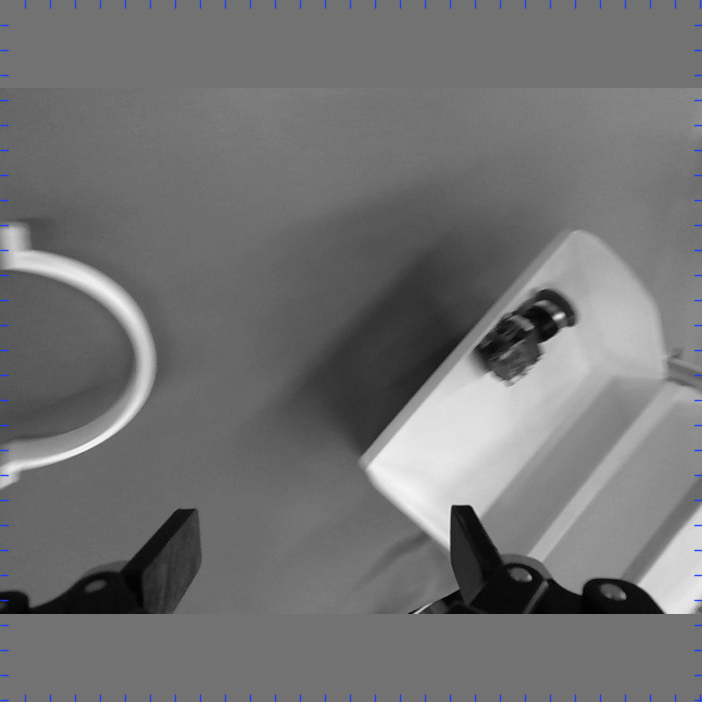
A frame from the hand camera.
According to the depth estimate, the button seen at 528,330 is 312 mm from the camera.
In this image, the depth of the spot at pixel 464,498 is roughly 411 mm.
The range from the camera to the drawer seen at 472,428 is 373 mm.
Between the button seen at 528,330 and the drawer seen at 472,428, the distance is 105 mm.
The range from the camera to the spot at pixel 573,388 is 439 mm.
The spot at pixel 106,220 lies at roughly 298 mm from the camera.
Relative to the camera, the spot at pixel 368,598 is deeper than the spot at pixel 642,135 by 129 mm.
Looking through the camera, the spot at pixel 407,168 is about 402 mm away.
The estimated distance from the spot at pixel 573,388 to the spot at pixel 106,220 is 445 mm.
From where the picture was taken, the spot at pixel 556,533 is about 391 mm away.
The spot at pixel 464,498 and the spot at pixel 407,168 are 322 mm apart.
